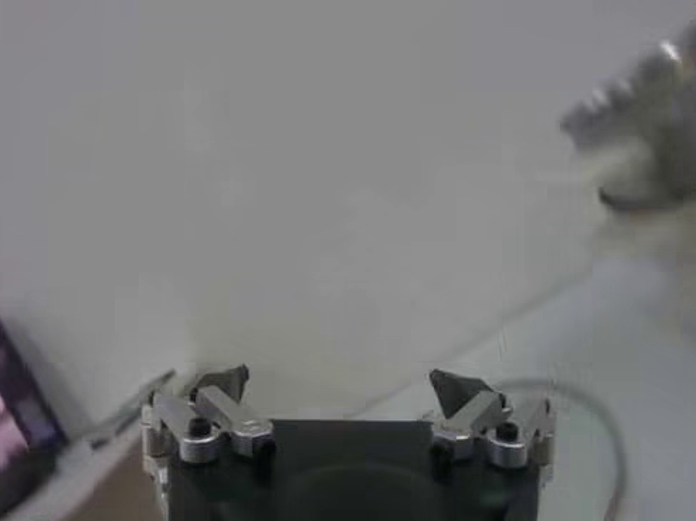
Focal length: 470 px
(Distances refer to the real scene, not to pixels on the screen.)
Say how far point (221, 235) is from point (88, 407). roughly 35.2 cm
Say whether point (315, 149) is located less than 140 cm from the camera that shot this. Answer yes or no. yes
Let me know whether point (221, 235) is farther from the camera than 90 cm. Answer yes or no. no
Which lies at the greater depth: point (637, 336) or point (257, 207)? point (257, 207)
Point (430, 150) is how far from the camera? roughly 66.8 cm
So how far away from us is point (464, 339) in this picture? roughly 69.7 cm
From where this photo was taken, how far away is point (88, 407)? roughly 71.3 cm
